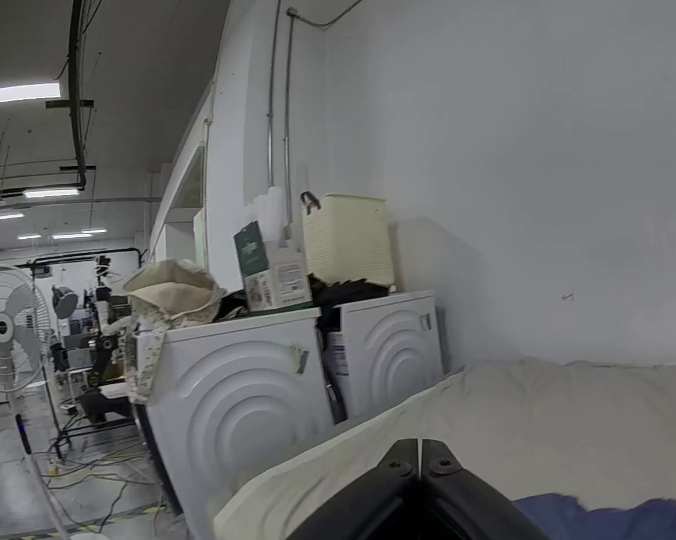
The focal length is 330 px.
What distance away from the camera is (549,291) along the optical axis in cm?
113.4

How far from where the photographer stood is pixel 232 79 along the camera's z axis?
228.2 centimetres

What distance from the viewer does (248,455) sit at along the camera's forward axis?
835mm

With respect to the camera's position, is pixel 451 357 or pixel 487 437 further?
pixel 451 357

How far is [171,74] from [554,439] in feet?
16.52

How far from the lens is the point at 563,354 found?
107.9cm

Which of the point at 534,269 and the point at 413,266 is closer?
the point at 534,269

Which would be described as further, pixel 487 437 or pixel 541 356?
pixel 541 356

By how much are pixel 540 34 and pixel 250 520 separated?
198.0cm

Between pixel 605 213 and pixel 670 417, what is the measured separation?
2.730 feet

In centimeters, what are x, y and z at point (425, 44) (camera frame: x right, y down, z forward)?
(42.2, -134.6, 161.2)

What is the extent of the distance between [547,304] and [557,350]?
200 millimetres

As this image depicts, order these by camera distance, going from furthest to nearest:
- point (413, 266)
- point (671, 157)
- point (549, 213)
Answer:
point (413, 266) > point (549, 213) > point (671, 157)

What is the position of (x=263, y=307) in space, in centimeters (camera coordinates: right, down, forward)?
(-25.0, 11.9, 108.7)

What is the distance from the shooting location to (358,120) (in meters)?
2.08

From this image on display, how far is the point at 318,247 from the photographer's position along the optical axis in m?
1.57

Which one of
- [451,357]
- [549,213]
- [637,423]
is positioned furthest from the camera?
[451,357]

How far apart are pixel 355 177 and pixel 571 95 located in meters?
1.37

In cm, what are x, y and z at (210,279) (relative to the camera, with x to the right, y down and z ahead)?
(-38.7, 2.3, 96.2)

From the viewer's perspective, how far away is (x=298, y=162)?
219.6 centimetres

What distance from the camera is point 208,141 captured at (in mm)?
2668

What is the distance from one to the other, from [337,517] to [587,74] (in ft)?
5.18

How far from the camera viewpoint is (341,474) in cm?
59.6
